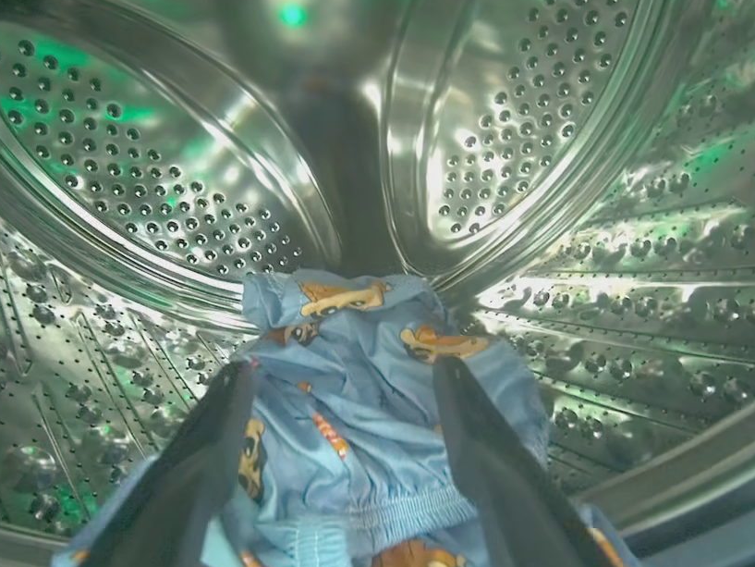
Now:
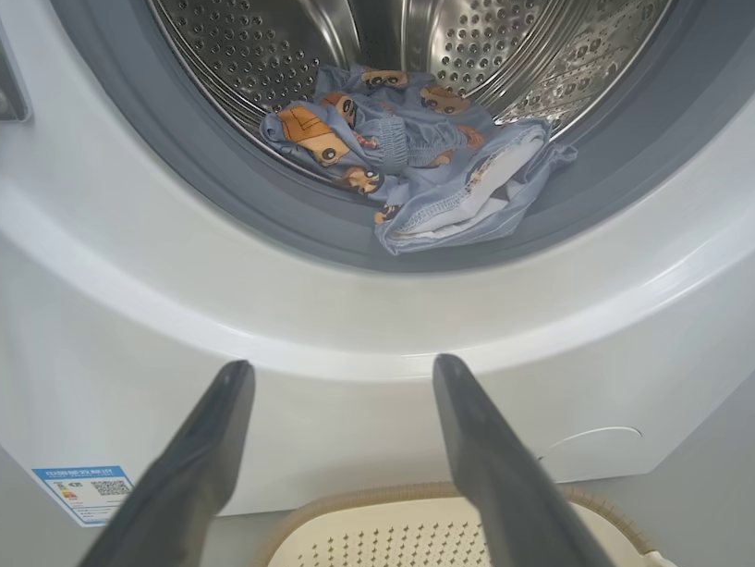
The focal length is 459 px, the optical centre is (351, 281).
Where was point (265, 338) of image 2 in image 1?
out of view
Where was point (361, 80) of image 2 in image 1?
[303, 315]
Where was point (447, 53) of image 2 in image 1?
[448, 185]
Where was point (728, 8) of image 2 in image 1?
out of view
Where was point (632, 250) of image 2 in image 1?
out of view
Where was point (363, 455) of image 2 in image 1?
out of view
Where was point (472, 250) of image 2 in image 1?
out of view
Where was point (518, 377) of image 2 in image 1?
out of view
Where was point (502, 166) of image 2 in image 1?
out of view
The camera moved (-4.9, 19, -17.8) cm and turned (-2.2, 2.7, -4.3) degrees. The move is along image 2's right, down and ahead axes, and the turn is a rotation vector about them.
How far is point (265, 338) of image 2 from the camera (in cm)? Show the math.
Match in image 1: out of view, so can't triangulate
Estimated depth ≈ 29.7 cm
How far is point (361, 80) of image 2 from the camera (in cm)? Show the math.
Match in image 1: (303, 315)
Lens distortion: small
Without the rotation = (303, 315) rotated by (2.2, -2.7, 4.3) degrees = (279, 293)
Parallax in y = 293 − 80 = 213 px
Pixels from centre = 293 − 281 = 12 px
Depth = (focal length × move down − pixels from centre × move ahead) ÷ parallax = (459 × 19 − 12 × (-17.8)) ÷ 213 = (8721 − (-213.6)) ÷ 213 = 8934.6 ÷ 213 = 41.9 cm
